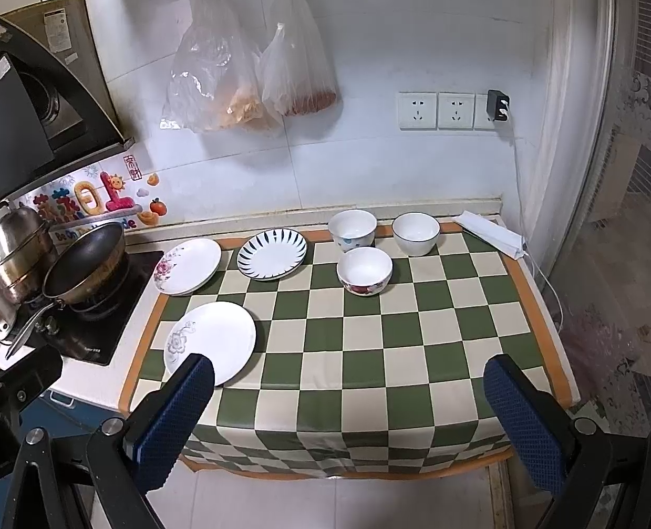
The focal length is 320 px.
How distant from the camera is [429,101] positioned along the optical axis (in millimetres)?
643

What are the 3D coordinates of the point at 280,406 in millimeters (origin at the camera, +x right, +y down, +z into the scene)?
(-82, 251, 533)

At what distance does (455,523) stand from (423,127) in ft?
4.312

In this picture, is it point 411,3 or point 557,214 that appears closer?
point 411,3

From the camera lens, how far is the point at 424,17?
505mm

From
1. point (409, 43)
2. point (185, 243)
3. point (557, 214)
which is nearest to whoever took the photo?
point (409, 43)

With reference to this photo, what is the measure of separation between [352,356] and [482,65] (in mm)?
687

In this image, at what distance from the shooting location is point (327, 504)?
98.7 centimetres

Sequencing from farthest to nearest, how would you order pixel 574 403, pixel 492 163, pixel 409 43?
pixel 492 163 > pixel 409 43 > pixel 574 403

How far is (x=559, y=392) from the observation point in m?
0.439

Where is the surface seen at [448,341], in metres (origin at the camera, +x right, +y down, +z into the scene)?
(0.233, 0.149, 0.576)

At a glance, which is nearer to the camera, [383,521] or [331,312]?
[331,312]

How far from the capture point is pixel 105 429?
67 millimetres

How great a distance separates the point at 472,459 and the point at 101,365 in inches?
35.76

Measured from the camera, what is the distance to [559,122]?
499 mm

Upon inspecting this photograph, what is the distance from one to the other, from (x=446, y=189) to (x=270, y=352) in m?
0.600

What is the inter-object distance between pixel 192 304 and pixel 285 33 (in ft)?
2.067

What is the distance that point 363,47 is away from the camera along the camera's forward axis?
57.0 cm

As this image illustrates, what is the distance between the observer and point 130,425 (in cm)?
7.0

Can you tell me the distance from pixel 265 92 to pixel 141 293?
2.050ft

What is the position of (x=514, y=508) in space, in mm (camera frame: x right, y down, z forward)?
(668, 907, 779)

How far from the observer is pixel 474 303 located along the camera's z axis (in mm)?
627

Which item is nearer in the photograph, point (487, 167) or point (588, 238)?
point (588, 238)
